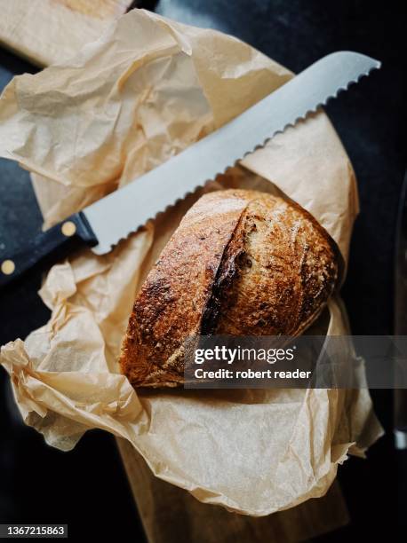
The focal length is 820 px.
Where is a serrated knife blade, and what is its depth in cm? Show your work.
Pixel: (222, 147)
Edge pixels: (94, 230), (369, 57)
Apparent size = √((369 - 94)² + (230 - 57)²) = 325 px
True size ≈ 20.5 cm
Distance from the camera = focal length · true size / apparent size = 820 · 20.5 / 325 = 51.7 cm
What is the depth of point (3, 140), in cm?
50.1
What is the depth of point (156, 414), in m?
0.490
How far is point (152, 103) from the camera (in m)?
0.528
